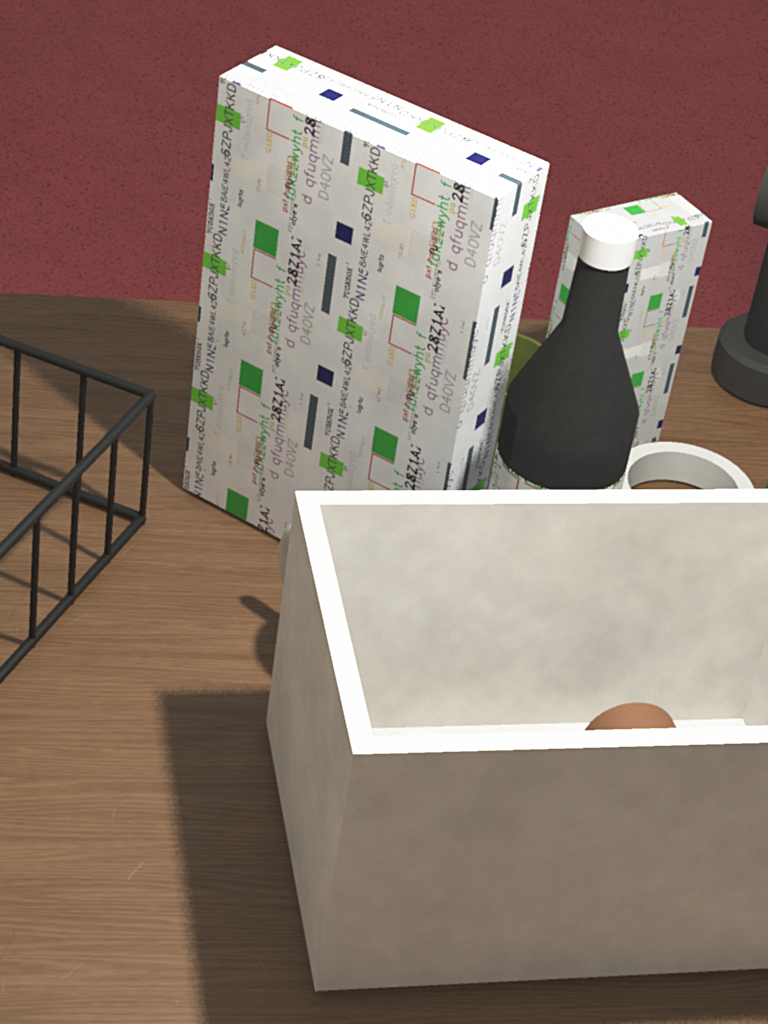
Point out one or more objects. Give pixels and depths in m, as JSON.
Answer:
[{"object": "box", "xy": [351, 293], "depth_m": 1.331}]

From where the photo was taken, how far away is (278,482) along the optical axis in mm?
1439

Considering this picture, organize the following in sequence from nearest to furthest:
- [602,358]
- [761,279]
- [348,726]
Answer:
[348,726] < [602,358] < [761,279]

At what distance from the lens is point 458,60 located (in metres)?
3.669

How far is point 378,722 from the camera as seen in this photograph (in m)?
1.329

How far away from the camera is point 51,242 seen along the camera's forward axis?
10.139 ft

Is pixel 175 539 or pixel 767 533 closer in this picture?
pixel 767 533

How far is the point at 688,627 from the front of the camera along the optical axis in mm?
1323

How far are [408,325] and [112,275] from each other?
1780 mm

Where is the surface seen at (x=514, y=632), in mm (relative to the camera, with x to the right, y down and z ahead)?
(74, 69, 1302)

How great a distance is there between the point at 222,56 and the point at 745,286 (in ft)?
3.047

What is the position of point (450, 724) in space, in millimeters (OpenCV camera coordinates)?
(39, 125, 1340)

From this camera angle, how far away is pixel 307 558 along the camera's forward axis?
3.906 feet

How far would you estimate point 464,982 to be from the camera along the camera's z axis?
1.192 meters

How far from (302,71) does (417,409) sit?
207mm

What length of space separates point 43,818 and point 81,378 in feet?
0.982

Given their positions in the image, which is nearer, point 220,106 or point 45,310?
point 220,106

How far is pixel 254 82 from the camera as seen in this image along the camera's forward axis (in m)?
1.308
